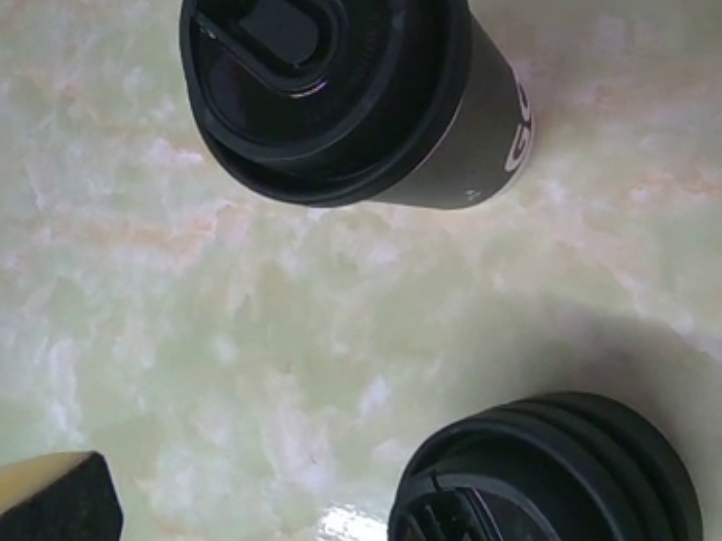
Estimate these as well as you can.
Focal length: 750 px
**Question:** To fix the centring error on the black lid at (538, 536), should the camera be rotated right or left?
**Answer:** right

**Question:** Which sits closer to the frame's left border: the black lid at (538, 536) or the cup at (345, 77)?
**Answer:** the cup

**Question:** If this image were a map with north pointing up, which of the cup at (345, 77) or the black lid at (538, 536) would lie further north?
**Answer:** the cup

